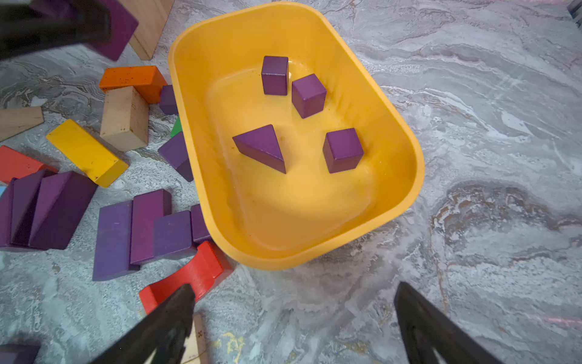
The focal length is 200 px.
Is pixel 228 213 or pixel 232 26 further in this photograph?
pixel 232 26

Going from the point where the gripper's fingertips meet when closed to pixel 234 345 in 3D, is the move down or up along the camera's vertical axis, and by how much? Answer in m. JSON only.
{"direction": "down", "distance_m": 0.072}

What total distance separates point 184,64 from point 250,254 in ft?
0.636

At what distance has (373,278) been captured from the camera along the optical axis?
0.179 m

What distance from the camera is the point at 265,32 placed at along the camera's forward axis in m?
0.242

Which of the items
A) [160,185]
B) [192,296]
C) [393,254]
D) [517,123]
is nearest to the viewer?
[192,296]

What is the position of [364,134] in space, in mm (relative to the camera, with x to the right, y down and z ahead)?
(74, -41, 205)

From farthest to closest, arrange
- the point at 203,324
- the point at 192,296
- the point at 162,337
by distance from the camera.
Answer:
the point at 203,324 > the point at 192,296 > the point at 162,337

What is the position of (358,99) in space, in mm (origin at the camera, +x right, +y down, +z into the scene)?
(65, -72, 200)

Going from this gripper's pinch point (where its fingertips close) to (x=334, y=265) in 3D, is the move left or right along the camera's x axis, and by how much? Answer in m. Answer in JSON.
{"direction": "right", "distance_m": 0.038}

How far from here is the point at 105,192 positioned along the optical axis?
0.212 meters

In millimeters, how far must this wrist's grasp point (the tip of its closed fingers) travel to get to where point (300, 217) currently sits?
103

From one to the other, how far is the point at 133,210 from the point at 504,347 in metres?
0.328

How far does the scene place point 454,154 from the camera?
0.741ft

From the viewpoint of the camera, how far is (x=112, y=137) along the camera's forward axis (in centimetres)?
20.8

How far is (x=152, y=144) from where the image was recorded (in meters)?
0.234

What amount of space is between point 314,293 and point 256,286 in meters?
0.050

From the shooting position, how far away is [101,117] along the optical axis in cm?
25.0

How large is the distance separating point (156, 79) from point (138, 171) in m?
0.105

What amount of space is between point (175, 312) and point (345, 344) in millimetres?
139

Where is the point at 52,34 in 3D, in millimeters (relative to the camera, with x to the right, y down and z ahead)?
(-110, -62, 94)

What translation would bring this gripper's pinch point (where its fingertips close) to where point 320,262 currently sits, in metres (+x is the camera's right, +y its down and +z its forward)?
(0.026, 0.020, 0.089)

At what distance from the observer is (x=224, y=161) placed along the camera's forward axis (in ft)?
0.712

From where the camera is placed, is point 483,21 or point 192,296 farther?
point 483,21

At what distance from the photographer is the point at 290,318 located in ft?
0.551

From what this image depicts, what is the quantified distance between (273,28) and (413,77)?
0.190 meters

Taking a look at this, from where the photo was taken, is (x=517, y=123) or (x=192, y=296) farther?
(x=517, y=123)
